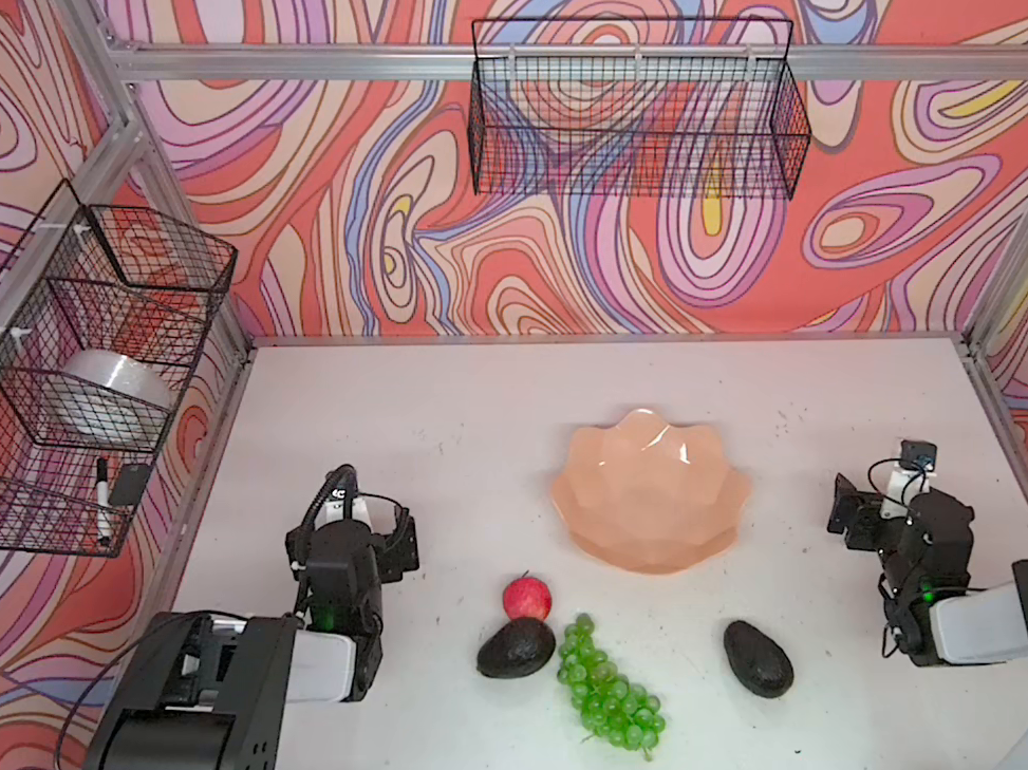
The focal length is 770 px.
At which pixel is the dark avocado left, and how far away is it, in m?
(518, 648), 0.854 m
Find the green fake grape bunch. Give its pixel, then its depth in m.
(625, 714), 0.822 m
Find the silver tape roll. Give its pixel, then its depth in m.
(148, 385), 0.753 m
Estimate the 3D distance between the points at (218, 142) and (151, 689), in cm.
76.9
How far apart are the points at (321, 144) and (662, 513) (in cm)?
66.5
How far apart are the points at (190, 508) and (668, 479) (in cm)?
66.8
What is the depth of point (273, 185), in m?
1.060
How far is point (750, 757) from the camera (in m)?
0.841
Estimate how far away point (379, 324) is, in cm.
125.4
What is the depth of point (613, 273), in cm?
119.3
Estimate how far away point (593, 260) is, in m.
1.176
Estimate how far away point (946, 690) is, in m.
0.883
